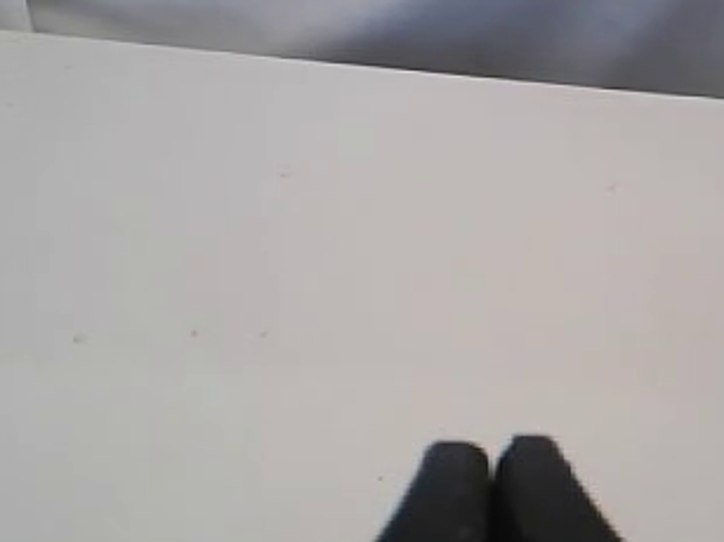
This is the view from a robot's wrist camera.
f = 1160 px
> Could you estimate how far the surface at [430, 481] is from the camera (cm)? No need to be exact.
11 cm
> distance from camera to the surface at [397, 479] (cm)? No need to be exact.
39 cm
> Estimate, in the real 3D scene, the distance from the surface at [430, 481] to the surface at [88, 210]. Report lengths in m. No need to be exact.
0.45 m
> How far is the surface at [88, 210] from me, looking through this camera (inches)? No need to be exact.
21 in
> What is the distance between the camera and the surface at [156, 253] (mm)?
509 mm
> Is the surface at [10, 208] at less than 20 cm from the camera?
no
